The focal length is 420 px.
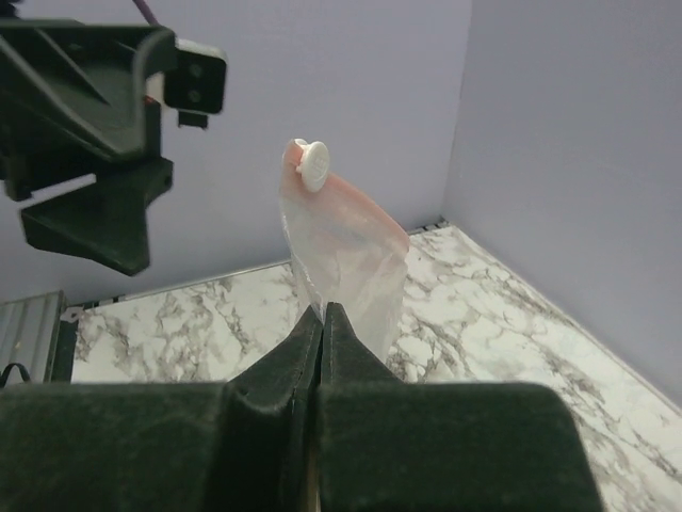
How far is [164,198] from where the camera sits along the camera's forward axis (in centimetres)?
66.8

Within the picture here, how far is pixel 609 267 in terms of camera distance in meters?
0.581

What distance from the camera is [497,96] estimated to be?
700 millimetres

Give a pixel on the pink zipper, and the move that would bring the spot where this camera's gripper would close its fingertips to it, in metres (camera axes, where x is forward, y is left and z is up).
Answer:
[362,204], offset (0.041, -0.015, 0.044)

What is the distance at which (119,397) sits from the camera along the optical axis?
3.4cm

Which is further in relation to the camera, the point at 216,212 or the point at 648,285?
the point at 216,212

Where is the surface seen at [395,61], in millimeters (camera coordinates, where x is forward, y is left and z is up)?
(698, -87, 330)

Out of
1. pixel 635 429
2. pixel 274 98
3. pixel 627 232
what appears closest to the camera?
pixel 635 429

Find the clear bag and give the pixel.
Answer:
(341, 257)

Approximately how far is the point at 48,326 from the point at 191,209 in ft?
0.904

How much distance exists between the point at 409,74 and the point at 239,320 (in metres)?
0.503

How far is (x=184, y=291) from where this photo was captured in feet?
2.287

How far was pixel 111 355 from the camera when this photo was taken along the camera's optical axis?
1.909 feet

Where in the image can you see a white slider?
(314, 164)

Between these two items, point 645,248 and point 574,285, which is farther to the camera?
point 574,285

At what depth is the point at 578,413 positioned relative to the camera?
1.695ft

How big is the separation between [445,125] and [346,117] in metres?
0.213

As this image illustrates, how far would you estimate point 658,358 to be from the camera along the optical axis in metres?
0.543

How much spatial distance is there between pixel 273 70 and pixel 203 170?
189 millimetres

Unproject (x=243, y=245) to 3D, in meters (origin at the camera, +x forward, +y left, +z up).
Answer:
(0.772, 0.185, 0.023)
